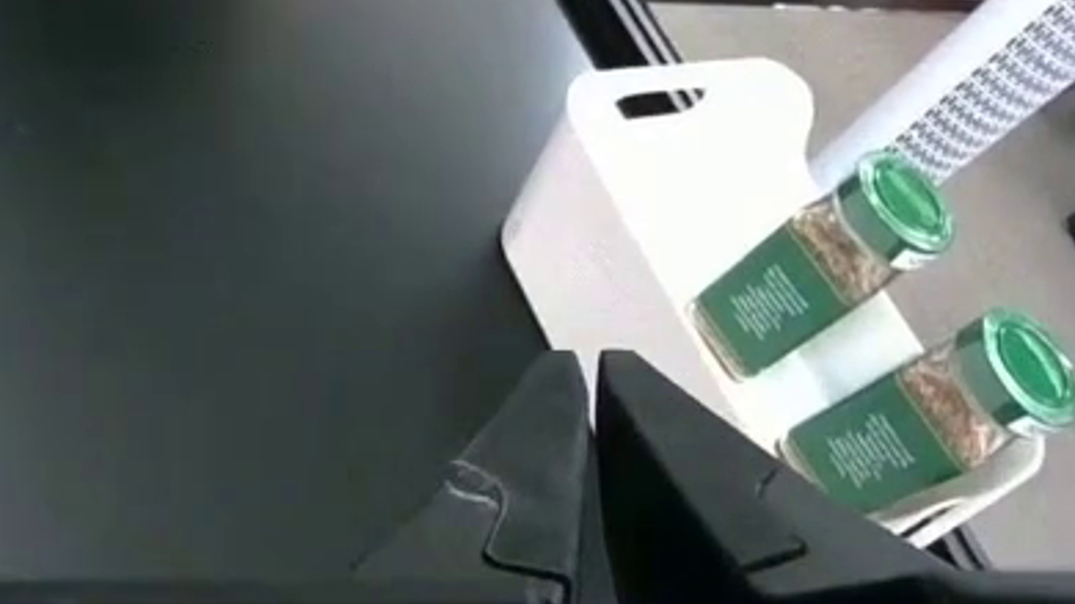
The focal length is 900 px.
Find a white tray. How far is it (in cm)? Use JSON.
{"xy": [618, 233], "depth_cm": 31.0}
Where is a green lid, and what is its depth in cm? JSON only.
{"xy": [1015, 373], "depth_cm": 29.9}
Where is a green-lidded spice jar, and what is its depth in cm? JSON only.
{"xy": [875, 227], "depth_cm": 31.9}
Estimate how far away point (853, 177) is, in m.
0.331
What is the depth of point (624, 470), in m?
0.087
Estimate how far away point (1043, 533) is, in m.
1.681
